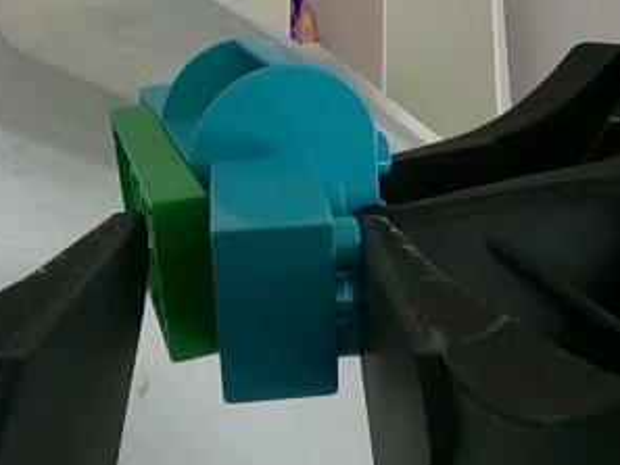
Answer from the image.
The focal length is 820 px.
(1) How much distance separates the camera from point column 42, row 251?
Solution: About 10.7 in.
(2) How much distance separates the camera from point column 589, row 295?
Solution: About 7.4 in.
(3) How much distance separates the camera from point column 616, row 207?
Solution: About 7.3 in.
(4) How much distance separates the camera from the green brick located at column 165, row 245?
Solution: About 5.5 in.
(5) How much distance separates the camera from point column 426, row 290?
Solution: About 4.2 in.
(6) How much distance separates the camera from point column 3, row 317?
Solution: About 3.7 in.
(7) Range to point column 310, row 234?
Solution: I'd estimate 5.1 in.
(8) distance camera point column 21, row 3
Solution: Looks like 9.6 in.
